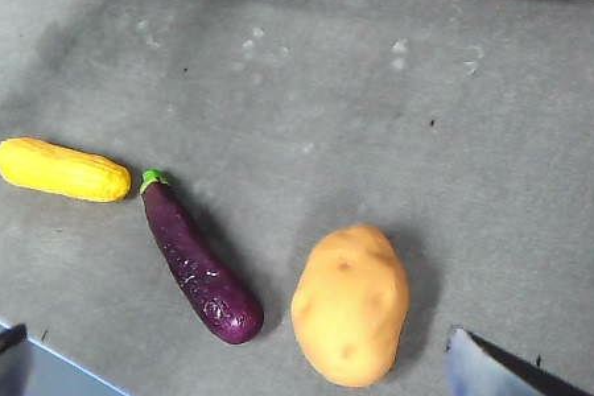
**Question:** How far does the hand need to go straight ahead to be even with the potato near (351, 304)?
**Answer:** 17.0 cm

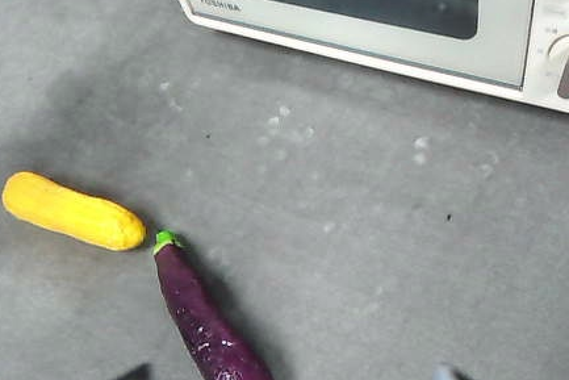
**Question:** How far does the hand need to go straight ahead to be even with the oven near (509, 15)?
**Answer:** 27.6 cm

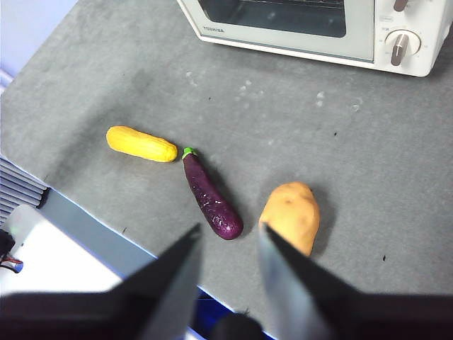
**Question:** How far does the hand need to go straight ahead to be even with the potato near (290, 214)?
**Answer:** 18.4 cm

